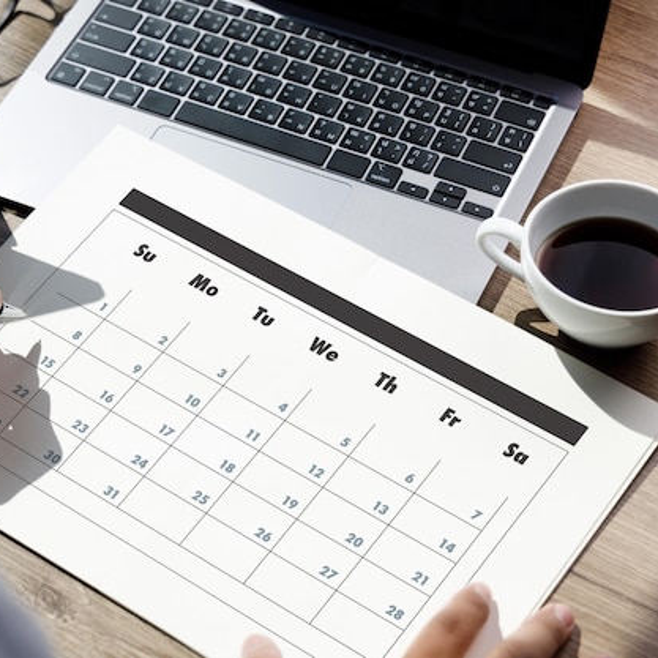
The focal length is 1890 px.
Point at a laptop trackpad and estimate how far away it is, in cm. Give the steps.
Location: (262, 174)
Edge pixels: (155, 131), (341, 207)
Apparent span = √((341 − 155)² + (207 − 131)²) = 201 px
Physical span ≈ 11.6 cm
Distance = focal length × physical span / apparent span = 1890 × 11.6 / 201 = 109.1 cm
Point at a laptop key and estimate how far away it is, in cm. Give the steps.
Location: (253, 133)
Edge pixels: (179, 111), (327, 157)
Apparent span = √((327 − 179)² + (157 − 111)²) = 155 px
Physical span ≈ 9.1 cm
Distance = focal length × physical span / apparent span = 1890 × 9.1 / 155 = 111.0 cm
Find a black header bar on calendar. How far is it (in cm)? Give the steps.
Location: (357, 319)
Edge pixels: (127, 196), (581, 436)
Apparent span = √((581 − 127)² + (436 − 196)²) = 514 px
Physical span ≈ 27.4 cm
Distance = focal length × physical span / apparent span = 1890 × 27.4 / 514 = 100.8 cm
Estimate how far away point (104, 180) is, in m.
1.069
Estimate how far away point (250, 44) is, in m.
1.144
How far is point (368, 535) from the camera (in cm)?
94.7
